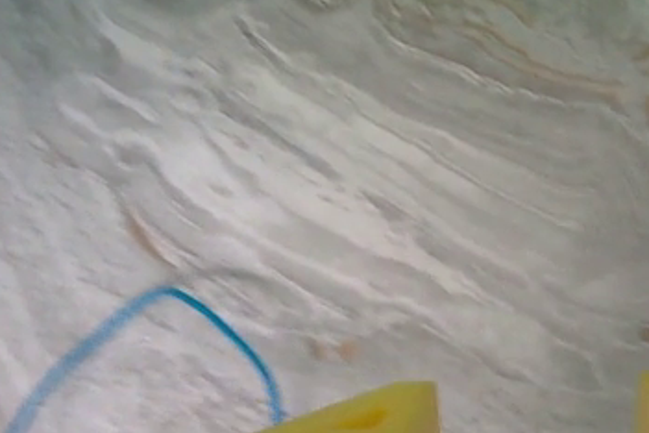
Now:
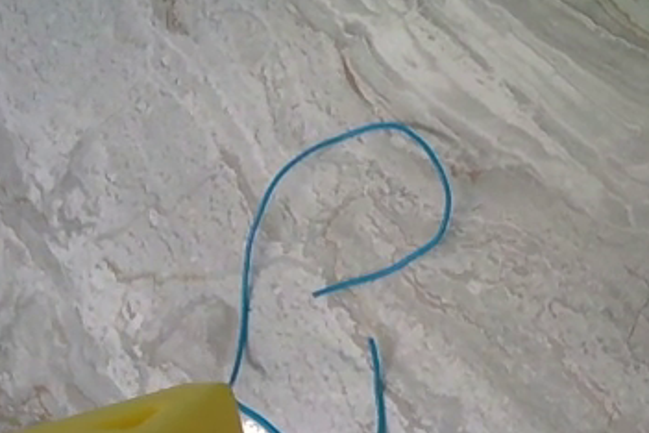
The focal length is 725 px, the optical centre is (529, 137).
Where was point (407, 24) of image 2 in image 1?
[206, 132]
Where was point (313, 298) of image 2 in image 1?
out of view
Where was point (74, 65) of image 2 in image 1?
out of view
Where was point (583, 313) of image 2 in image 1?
out of view
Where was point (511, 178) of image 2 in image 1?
[401, 344]
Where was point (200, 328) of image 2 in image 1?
out of view
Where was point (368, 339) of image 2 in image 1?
out of view
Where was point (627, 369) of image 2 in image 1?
out of view
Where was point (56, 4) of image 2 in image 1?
out of view
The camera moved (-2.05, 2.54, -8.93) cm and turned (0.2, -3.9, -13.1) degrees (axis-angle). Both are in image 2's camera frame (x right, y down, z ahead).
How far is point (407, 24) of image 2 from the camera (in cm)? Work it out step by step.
In image 1: (206, 132)
Lens distortion: small
Without the rotation = (206, 132) rotated by (-0.2, 3.9, 13.1) degrees = (272, 69)
Disparity in x = 272 − 407 = -135 px
Pixels from centre = 272 − 529 = -257 px
Depth = (focal length × move right − pixels from centre × move ahead) / disparity = (725 × (-2.05) − (-257) × (-8.93)) / (-135) = (-1486.25 − 2295.01) / (-135) = -3781.26 / (-135) = 28.0 cm
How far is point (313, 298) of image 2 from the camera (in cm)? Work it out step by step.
In image 1: out of view, so can't triangulate
Estimated depth ≈ 25.1 cm
